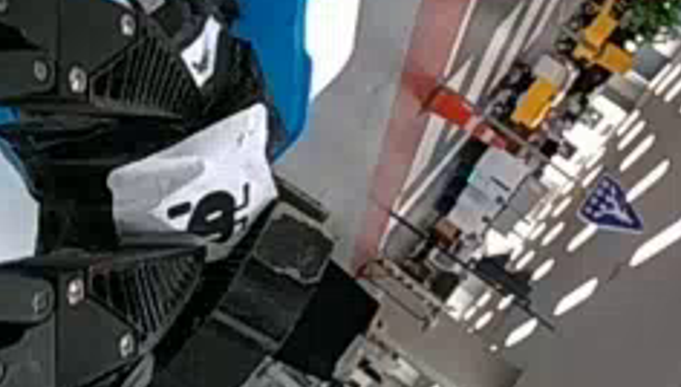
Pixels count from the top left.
### Tell me the distance from the viewpoint to pixel x=356, y=125.
A: 4.02 m B: 1.95 m C: 8.29 m D: 17.10 m
A

### How far into the scene is pixel x=442, y=359, counting from the camera?
A: 13.94 m B: 7.71 m
B

### Which is at a greater distance from the camera, pixel x=390, y=30 or pixel x=451, y=272?
A: pixel x=390, y=30 B: pixel x=451, y=272
B

### Checking: how far is pixel x=425, y=27 from my camera right now?
A: 0.91 m B: 3.84 m C: 0.44 m D: 1.87 m
B

### How much distance separates the camera from pixel x=344, y=290?
A: 10.94 m B: 4.99 m
B

### How far into the scene is pixel x=538, y=244, counting from the camera?
A: 8.55 m B: 17.27 m
A

### What is the direct line distance between pixel x=390, y=30 and pixel x=344, y=290?
A: 2.30 m B: 4.54 m
A

### How far is pixel x=442, y=359 to pixel x=425, y=27?
A: 5.02 m B: 3.32 m
A

